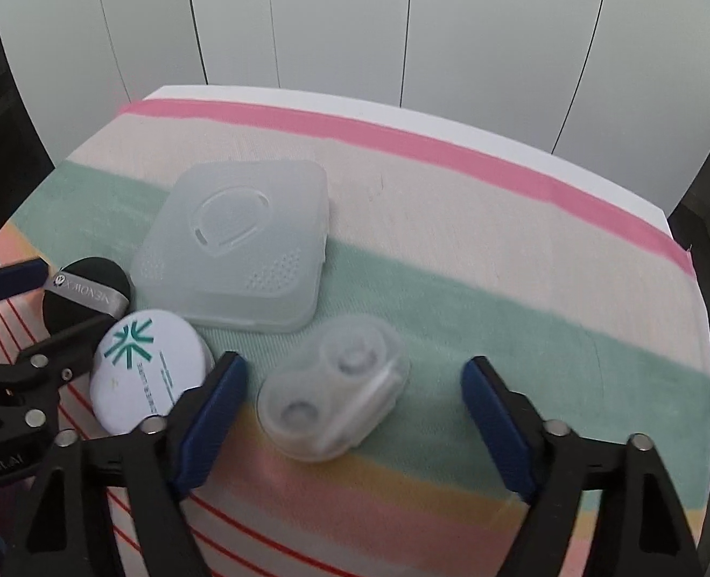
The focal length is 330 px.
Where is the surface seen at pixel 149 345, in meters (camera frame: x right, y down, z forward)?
(-0.078, 0.022, 0.107)

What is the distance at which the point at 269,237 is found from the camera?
12.6 centimetres

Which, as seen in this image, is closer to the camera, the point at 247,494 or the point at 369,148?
the point at 247,494

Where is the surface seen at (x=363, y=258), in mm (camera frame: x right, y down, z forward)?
(4, -14, 151)

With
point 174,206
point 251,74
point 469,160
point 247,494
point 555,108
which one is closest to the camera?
point 247,494

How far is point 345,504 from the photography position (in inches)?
3.74

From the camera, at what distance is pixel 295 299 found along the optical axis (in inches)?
4.62

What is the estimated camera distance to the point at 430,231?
6.35 inches

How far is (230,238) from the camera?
126 millimetres

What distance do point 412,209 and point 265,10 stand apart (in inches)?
43.48

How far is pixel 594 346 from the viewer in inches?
4.94

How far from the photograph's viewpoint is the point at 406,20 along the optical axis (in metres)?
0.654

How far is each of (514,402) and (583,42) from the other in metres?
0.860

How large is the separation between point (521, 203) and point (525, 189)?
16 mm

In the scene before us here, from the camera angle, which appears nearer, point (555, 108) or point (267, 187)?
point (267, 187)

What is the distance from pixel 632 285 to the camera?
0.145 m

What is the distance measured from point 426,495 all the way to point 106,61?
1.345 m

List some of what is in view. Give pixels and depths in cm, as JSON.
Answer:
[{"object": "puff", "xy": [81, 281], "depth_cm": 12.4}, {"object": "frosted square plastic box", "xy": [238, 249], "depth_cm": 12.3}, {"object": "compact", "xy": [146, 372], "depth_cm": 10.1}]
